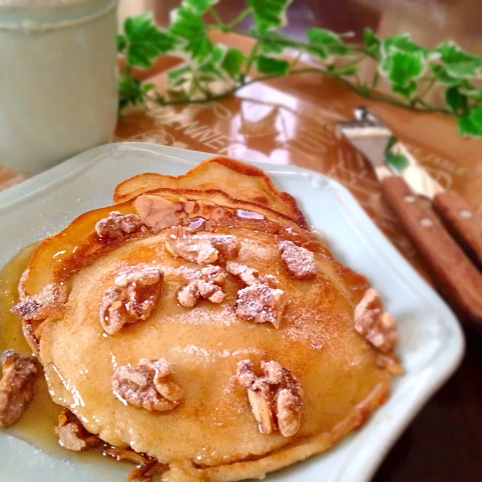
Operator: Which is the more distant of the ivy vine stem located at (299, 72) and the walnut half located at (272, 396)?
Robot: The ivy vine stem
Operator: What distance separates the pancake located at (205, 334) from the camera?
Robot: 245 mm
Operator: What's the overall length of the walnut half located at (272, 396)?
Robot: 30 mm
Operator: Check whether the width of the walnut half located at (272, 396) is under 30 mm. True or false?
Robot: True
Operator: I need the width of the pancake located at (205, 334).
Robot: 136 mm
